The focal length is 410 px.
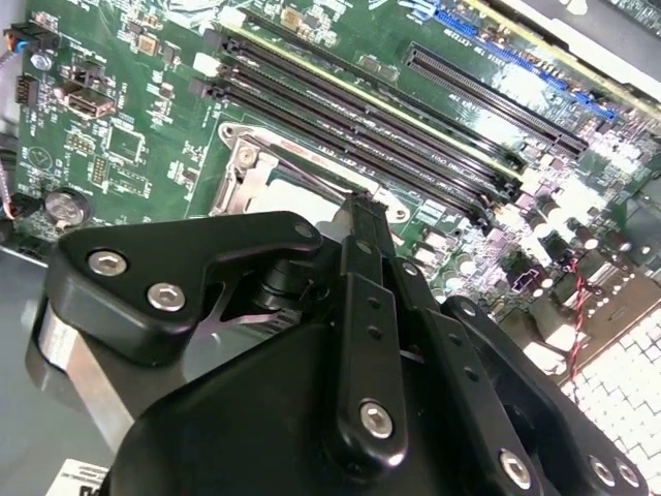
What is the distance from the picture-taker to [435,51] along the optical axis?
0.557ft

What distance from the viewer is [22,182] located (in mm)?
217

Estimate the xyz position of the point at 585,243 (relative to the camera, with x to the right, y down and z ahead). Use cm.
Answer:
(12.7, -0.1, 20.1)

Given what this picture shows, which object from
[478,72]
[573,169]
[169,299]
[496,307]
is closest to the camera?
[169,299]

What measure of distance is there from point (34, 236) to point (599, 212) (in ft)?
1.013

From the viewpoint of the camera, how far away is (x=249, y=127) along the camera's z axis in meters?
0.192

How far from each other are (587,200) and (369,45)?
0.428ft

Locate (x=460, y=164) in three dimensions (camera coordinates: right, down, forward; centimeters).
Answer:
(6.1, -3.8, 19.1)

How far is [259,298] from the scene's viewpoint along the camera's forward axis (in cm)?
10.9

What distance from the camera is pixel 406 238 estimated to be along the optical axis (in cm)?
21.8

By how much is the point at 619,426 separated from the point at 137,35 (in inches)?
10.76

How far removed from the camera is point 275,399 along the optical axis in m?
0.068

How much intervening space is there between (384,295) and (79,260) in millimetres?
63

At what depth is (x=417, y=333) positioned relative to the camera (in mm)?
98

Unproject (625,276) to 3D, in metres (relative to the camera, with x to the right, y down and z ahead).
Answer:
(0.149, 0.015, 0.203)

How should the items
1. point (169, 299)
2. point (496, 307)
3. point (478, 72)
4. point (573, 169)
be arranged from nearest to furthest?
point (169, 299), point (478, 72), point (573, 169), point (496, 307)

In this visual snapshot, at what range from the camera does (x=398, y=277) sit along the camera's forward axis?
118 millimetres

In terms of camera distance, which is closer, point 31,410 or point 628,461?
point 628,461

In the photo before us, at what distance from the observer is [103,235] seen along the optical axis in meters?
0.077

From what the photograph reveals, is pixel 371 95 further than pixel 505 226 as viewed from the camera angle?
No

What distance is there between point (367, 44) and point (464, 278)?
0.132m

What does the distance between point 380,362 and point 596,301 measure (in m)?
0.190

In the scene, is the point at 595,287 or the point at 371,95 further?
the point at 595,287
